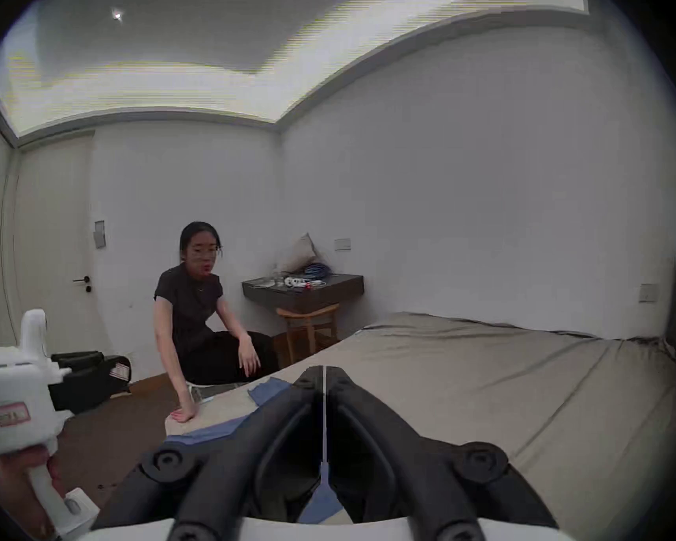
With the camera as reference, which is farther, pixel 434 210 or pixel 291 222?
pixel 291 222

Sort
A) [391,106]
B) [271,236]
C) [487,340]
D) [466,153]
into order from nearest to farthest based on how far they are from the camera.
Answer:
1. [487,340]
2. [466,153]
3. [391,106]
4. [271,236]

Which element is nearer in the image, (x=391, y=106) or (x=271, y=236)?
(x=391, y=106)

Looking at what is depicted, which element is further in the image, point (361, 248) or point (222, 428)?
point (361, 248)

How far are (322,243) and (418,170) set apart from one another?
1029 mm

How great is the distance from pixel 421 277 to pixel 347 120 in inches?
52.30

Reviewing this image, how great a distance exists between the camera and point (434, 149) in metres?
1.157

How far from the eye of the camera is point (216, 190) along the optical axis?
5.809ft

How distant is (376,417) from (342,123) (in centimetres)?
196.6

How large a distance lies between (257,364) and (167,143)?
1.999 meters

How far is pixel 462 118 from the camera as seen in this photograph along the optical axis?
981 millimetres

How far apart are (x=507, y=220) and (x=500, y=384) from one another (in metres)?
0.818

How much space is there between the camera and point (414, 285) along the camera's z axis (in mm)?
1428

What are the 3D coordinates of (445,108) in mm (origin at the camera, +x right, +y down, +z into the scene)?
(663, -978, 1030)

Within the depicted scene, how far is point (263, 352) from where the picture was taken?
95.7 centimetres

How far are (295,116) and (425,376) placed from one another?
7.836ft

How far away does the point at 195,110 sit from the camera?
1421 mm

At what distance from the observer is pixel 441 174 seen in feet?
3.832

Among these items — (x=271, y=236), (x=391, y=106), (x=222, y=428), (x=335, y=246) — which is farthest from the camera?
(x=271, y=236)

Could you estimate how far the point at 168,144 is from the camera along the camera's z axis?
4.574ft

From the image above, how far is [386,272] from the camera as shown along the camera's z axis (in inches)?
61.77

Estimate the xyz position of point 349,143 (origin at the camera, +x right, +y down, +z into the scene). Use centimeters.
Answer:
(10.2, -99.6, 157.7)

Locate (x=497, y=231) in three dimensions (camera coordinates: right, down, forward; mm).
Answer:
(861, -216, 1006)
